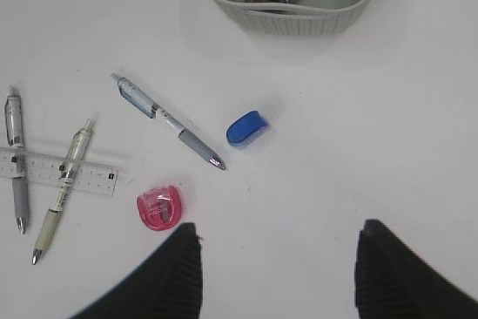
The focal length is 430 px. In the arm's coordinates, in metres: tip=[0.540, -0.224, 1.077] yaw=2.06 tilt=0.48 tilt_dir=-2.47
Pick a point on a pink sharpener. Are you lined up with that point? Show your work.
Pink sharpener: at (159, 206)
Where the gripper would land: (298, 182)
Gap right in the image ≈ -0.131 m
Gap up in the image ≈ -0.021 m
Image right, in the arm's axes = (cos(yaw), sin(yaw)) = (cos(2.06), sin(2.06)) = (-0.470, 0.883)
Image up, in the arm's axes = (-sin(yaw), cos(yaw)) = (-0.883, -0.470)
Move = gap right × image right + gap up × image up = -0.131 × (-0.470, 0.883) + (-0.021) × (-0.883, -0.470) = (0.080, -0.106) m
Goal = tip + move = (0.540, -0.224) + (0.080, -0.106) = (0.620, -0.330) m
Length of the move = √(0.080² + (-0.106)²) = 0.133 m
Lined up (within 0.02 m)? 0.133 ≥ 0.02, so no
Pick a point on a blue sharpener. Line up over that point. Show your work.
Blue sharpener: at (250, 125)
Where the gripper would land: (298, 182)
Gap right in the image ≈ -0.043 m
Gap up in the image ≈ 0.053 m
Image right, in the arm's axes = (cos(yaw), sin(yaw)) = (cos(2.06), sin(2.06)) = (-0.470, 0.883)
Image up, in the arm's axes = (-sin(yaw), cos(yaw)) = (-0.883, -0.470)
Move = gap right × image right + gap up × image up = -0.043 × (-0.470, 0.883) + 0.053 × (-0.883, -0.470) = (-0.027, -0.063) m
Goal = tip + move = (0.540, -0.224) + (-0.027, -0.063) = (0.513, -0.287) m
Length of the move = √((-0.027)² + (-0.063)²) = 0.069 m
Lined up before moving (within 0.02 m)? 0.069 ≥ 0.02, so no
